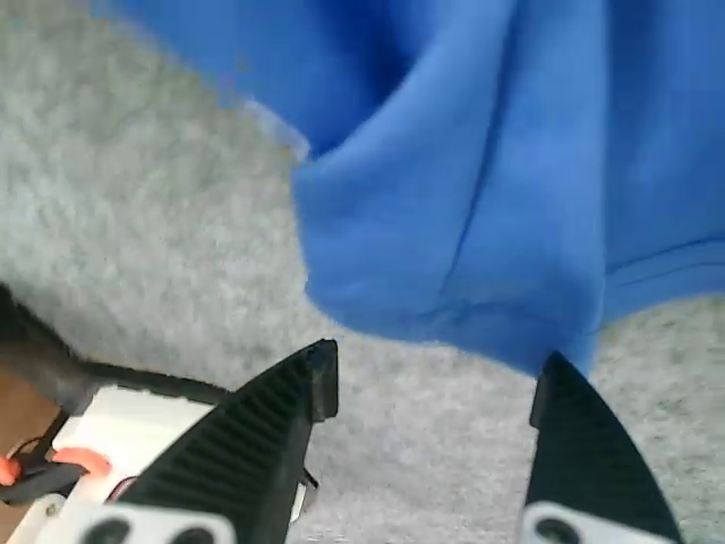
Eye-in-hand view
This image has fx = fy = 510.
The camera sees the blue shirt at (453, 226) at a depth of 12.9 centimeters.
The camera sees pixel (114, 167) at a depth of 13.8 centimeters.
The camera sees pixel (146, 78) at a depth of 12.0 centimeters.
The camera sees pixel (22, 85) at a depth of 12.7 centimeters.
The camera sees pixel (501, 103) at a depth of 11.0 centimeters.
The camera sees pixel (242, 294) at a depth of 16.2 centimeters.
